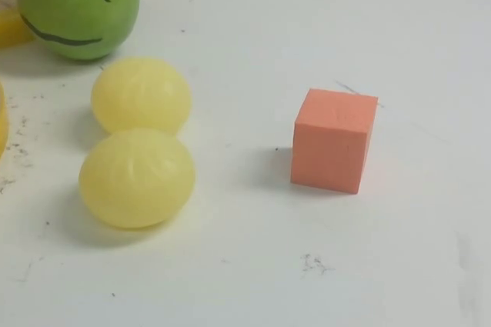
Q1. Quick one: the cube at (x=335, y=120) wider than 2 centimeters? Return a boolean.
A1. True

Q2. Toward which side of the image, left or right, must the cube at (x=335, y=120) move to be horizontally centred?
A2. left

